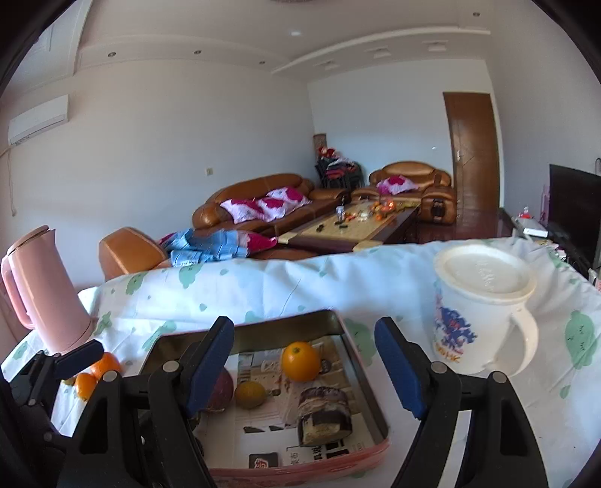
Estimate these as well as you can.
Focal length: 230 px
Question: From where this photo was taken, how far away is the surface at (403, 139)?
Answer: 3.36 m

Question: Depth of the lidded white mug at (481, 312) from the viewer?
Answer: 0.12 m

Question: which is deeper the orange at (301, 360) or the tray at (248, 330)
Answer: the tray

